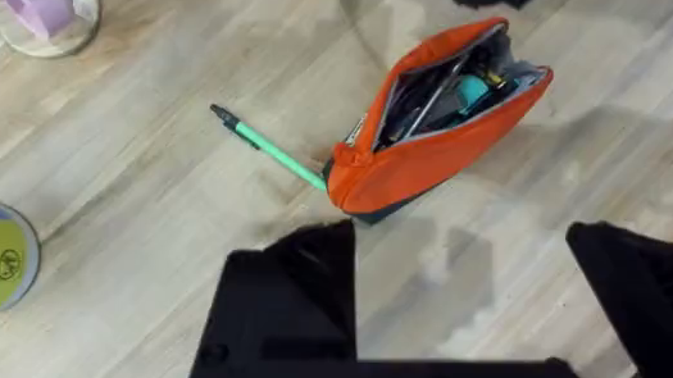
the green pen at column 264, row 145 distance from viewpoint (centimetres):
47
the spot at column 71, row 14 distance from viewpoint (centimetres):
44
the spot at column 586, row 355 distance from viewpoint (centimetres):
45
